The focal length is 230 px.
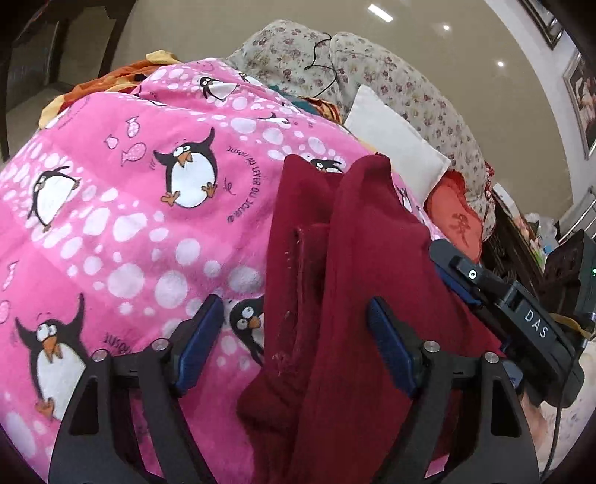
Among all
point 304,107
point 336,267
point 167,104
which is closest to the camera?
point 336,267

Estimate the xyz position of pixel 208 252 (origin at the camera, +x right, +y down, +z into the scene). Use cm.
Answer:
(-4.5, 0.5, 11.4)

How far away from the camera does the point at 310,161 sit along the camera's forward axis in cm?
17.7

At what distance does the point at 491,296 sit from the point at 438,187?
765mm

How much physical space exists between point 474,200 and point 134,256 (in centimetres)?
114.9

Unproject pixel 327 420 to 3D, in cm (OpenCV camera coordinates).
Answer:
(1.4, 7.5, 7.6)

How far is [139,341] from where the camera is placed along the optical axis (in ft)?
0.26

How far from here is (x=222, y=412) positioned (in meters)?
0.08

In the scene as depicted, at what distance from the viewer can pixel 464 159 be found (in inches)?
27.19

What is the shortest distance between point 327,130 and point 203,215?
16.8cm

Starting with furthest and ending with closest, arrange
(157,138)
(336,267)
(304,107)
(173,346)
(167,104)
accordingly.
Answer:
(304,107) → (167,104) → (157,138) → (336,267) → (173,346)

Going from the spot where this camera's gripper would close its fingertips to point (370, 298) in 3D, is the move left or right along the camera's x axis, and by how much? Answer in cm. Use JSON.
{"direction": "right", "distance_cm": 3.6}

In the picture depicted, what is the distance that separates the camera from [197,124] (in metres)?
0.13

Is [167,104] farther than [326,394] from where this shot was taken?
Yes

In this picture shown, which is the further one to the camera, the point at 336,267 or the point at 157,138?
the point at 157,138

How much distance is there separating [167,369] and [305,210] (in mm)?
99

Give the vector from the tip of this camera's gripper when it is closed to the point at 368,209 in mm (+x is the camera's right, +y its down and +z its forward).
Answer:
(44, -56, 2)

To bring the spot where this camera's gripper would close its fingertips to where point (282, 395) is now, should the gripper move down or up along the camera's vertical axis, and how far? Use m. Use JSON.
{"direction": "down", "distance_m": 0.033}

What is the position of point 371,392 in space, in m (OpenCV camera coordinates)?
(0.037, 0.072, 0.091)

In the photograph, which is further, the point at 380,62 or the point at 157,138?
the point at 380,62

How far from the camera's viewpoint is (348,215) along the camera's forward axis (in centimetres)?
11.4

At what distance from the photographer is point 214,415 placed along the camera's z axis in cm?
8.0

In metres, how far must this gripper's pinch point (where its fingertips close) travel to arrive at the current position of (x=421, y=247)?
0.09

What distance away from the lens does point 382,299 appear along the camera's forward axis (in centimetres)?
10.0

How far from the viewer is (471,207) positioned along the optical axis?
31.69 inches

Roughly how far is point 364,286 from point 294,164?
0.258ft
